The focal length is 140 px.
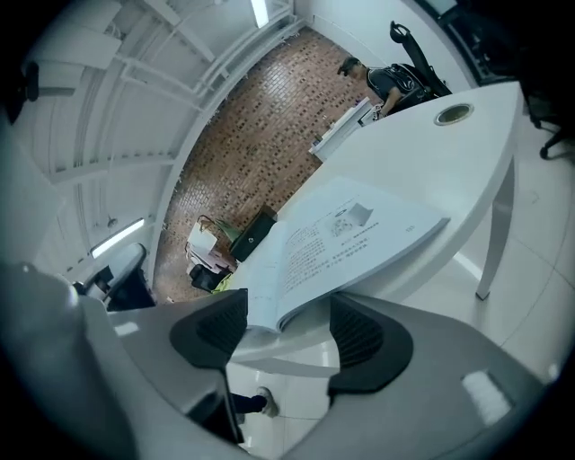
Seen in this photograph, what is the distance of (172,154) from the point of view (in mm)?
1959

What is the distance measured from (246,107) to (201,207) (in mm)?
1946

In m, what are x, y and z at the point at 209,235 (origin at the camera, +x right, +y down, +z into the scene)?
(-1.342, 0.169, 2.142)

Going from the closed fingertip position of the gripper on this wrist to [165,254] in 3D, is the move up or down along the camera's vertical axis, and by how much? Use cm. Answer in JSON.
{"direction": "down", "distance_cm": 73.1}

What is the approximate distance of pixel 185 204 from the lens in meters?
2.341

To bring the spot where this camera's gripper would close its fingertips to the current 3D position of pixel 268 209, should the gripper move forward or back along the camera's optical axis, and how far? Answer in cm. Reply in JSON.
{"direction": "forward", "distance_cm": 45.8}

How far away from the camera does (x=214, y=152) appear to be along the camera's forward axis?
6.362 ft

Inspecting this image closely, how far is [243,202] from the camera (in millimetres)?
2304

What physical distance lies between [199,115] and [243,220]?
2045mm

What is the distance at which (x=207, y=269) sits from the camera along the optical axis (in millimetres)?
2283

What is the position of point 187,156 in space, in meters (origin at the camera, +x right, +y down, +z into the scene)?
(-1.792, -1.238, 1.939)

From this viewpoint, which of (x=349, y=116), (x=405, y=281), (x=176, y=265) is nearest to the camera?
(x=405, y=281)

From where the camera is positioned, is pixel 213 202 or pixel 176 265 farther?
pixel 176 265

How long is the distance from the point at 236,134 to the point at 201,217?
1.474 m

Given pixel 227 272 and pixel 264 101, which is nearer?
pixel 264 101

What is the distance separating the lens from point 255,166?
2.042 meters

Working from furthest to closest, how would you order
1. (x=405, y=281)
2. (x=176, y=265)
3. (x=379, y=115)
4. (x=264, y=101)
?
(x=176, y=265) → (x=264, y=101) → (x=379, y=115) → (x=405, y=281)

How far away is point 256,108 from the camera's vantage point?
5.420 feet

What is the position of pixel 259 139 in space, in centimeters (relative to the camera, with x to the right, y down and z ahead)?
(-44.0, -133.2, 186.1)

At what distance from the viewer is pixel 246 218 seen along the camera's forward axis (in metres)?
2.435

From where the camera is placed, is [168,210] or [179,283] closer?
[168,210]

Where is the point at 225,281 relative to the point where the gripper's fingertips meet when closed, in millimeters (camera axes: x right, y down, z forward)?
(-1057, 905, 2013)

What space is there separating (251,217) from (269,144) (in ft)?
4.246

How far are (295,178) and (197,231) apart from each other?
1893 mm

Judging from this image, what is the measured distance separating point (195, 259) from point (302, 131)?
2.920 metres

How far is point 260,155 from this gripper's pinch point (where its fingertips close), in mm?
2230

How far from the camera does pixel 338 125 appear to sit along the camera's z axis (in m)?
1.339
